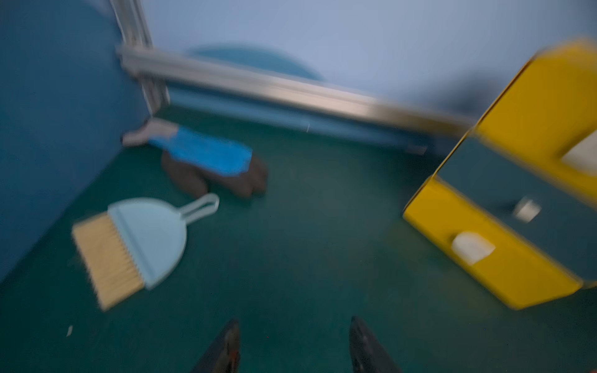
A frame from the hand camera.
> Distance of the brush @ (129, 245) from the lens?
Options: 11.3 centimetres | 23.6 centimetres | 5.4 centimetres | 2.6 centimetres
23.6 centimetres
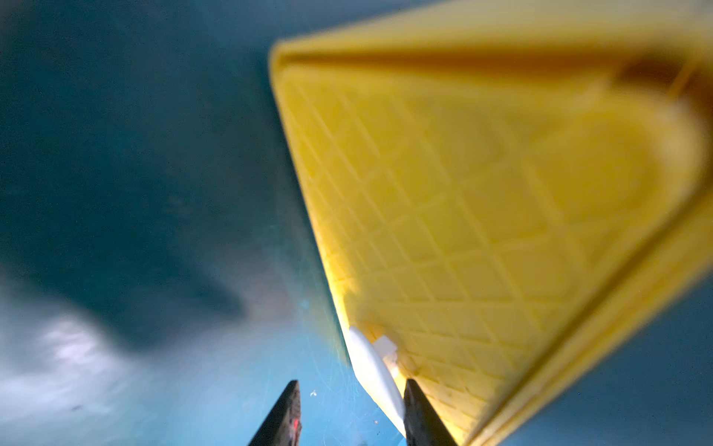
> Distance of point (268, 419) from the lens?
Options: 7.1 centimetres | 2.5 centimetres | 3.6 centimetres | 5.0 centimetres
7.1 centimetres
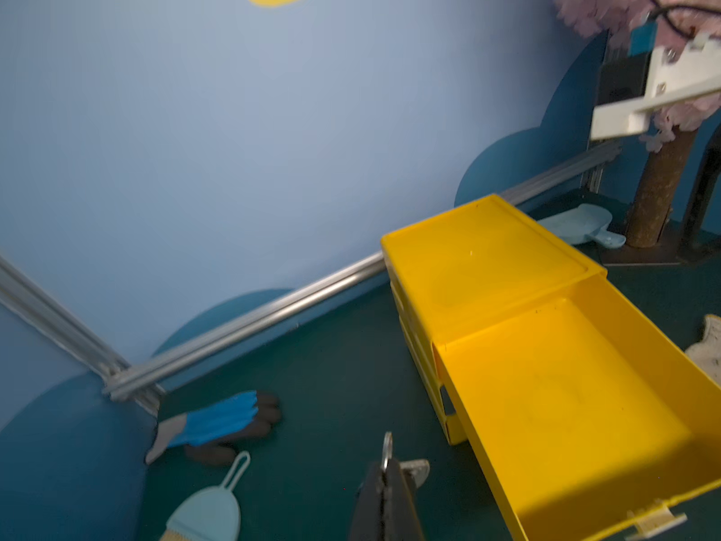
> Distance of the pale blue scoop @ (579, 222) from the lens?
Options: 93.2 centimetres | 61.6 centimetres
61.6 centimetres
